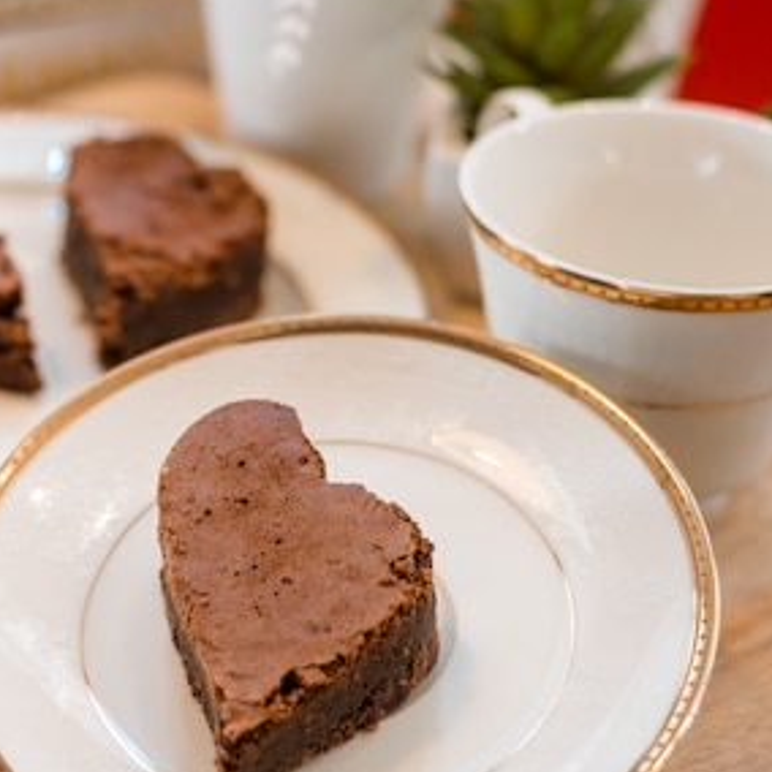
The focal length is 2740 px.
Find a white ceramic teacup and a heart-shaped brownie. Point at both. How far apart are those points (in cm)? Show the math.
White ceramic teacup: pixel (672, 259), depth ≈ 64.4 cm
Heart-shaped brownie: pixel (284, 596), depth ≈ 54.3 cm
Gap in the image plane ≈ 12.1 cm
Depth gap = 64.4 - 54.3 = 10.1 cm
Distance = √(gap in the image plane² + depth gap²) = √(12.1² + 10.1²) = 15.8 cm
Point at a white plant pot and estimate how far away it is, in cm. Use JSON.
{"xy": [332, 69], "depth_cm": 73.6}
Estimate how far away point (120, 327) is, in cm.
67.3
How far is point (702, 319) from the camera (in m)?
0.57
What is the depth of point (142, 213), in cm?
69.2
